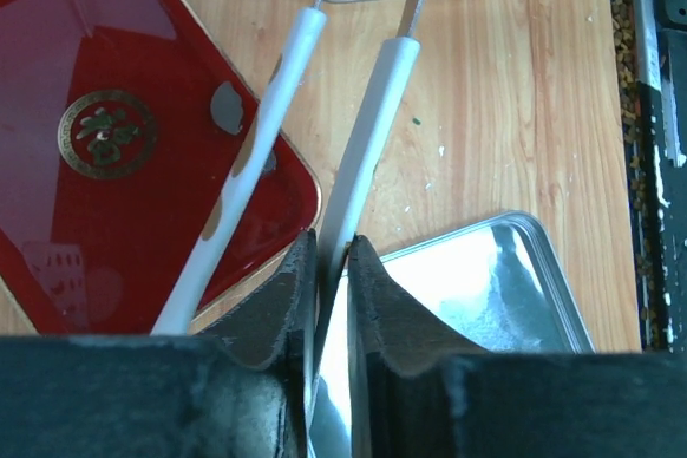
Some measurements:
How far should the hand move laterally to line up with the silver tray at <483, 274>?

right: 9.3 cm

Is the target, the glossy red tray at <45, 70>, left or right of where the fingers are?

left

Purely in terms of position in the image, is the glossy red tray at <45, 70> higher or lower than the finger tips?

higher

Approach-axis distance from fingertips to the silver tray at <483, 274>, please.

~7.8 cm

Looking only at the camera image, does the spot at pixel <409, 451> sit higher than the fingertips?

no

